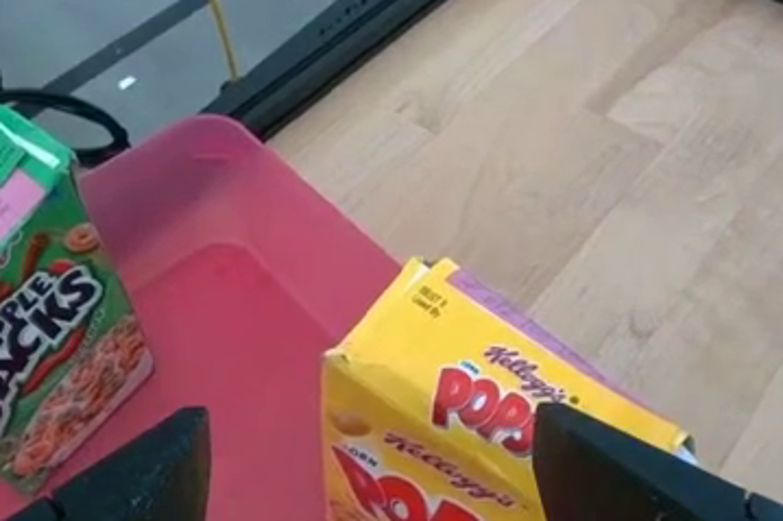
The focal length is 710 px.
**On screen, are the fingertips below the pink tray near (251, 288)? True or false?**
True

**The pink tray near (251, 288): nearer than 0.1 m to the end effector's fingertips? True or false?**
False

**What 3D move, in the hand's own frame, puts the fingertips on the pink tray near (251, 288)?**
Left by 0.034 m, down by 0.044 m, forward by 0.200 m

